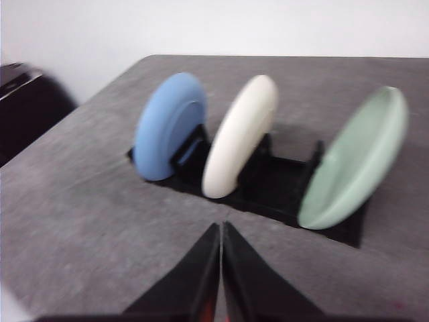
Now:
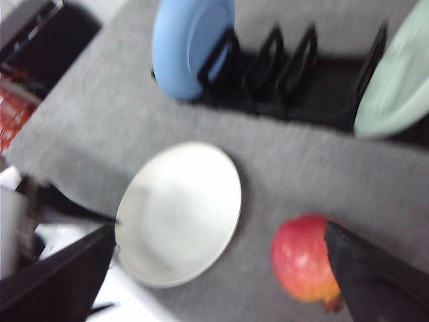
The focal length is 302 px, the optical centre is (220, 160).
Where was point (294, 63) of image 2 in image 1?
[251, 162]
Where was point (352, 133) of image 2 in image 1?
[296, 225]
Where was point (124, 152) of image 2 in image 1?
[84, 224]
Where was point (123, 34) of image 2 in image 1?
[100, 114]
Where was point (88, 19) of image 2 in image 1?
[60, 94]
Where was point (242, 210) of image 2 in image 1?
hidden
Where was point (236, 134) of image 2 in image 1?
[198, 216]
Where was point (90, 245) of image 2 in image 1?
on the gripper
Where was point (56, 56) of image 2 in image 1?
[21, 121]
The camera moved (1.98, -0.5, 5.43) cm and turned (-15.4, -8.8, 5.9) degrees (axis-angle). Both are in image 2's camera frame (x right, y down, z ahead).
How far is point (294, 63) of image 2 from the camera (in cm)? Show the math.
In image 1: (251, 162)
Lens distortion: small
With the camera's turn undone = (251, 162) rotated by (15.4, 8.8, -5.9) degrees = (297, 72)
Parallax in y = 72 - 63 = 9 px, too small to triangulate
Depth by eye: about 39.9 cm
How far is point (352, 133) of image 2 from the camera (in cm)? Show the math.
In image 1: (296, 225)
Lens distortion: small
With the camera's turn undone = (296, 225) rotated by (15.4, 8.8, -5.9) degrees = (348, 133)
Parallax in x = 348 - 352 = -4 px, too small to triangulate
Depth by eye: about 36.7 cm
